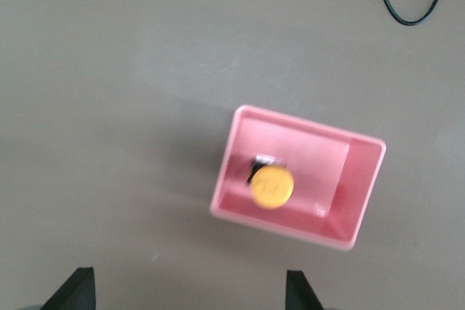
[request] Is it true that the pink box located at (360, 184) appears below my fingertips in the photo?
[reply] No.
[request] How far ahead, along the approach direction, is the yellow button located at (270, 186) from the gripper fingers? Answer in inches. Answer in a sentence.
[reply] The approach-axis offset between the TCP and the yellow button located at (270, 186) is 5.7 inches.
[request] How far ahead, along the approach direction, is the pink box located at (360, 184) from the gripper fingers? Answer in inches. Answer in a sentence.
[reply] The approach-axis offset between the TCP and the pink box located at (360, 184) is 6.8 inches.
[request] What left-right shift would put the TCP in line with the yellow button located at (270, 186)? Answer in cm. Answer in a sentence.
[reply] The sideways correction needed to align the end effector with the yellow button located at (270, 186) is 6.4 centimetres right.
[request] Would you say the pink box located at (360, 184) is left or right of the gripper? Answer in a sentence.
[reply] The pink box located at (360, 184) is positioned to the gripper's right.
